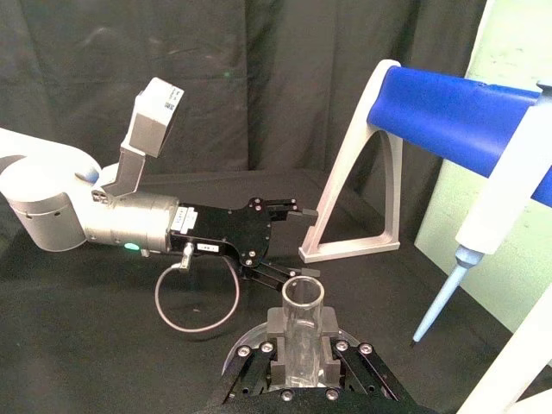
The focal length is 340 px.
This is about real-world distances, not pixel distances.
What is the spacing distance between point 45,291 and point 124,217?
185mm

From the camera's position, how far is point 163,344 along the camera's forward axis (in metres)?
0.351

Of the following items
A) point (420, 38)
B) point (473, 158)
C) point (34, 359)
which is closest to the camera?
point (473, 158)

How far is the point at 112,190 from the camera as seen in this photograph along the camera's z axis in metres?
0.291

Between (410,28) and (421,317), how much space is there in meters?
0.605

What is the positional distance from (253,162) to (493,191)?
61.4cm

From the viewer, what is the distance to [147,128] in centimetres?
23.1

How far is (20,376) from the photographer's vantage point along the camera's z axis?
31.0 centimetres

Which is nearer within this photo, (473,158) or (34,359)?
(473,158)

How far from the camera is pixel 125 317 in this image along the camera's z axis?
1.242 ft

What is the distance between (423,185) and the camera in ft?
2.933

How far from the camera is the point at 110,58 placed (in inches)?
24.59

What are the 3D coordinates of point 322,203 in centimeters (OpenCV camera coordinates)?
(6.5, -0.5, 47.5)

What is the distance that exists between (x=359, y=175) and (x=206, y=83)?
0.447 m

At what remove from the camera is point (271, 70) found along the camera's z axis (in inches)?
27.86

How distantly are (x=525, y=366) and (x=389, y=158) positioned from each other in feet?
0.970

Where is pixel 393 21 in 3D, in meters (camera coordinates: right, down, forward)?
(0.246, -0.388, 0.699)

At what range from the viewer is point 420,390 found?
333mm

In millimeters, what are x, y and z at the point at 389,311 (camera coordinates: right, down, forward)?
(143, 131, 424)

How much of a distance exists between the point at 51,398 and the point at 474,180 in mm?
847

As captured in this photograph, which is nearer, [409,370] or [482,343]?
[409,370]

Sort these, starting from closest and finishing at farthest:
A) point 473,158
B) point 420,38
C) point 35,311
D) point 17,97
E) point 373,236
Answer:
1. point 473,158
2. point 35,311
3. point 373,236
4. point 17,97
5. point 420,38

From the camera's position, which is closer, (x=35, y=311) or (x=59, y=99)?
(x=35, y=311)
